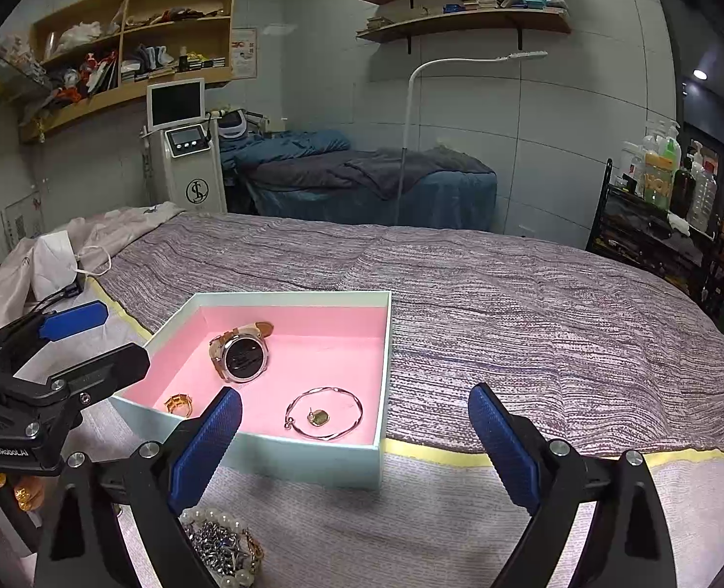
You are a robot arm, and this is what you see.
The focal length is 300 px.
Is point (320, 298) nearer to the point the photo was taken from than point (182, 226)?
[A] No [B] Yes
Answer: B
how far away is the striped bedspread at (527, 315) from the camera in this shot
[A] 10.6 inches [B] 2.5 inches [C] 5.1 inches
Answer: A
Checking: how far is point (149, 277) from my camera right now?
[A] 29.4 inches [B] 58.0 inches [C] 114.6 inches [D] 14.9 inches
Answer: D
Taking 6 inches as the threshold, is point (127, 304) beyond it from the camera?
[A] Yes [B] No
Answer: A
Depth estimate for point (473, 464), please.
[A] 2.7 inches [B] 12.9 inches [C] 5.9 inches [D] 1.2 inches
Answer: C
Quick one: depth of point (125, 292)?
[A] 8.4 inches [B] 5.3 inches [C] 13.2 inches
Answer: C
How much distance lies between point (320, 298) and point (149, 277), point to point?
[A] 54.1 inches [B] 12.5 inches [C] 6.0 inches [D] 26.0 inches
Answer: B
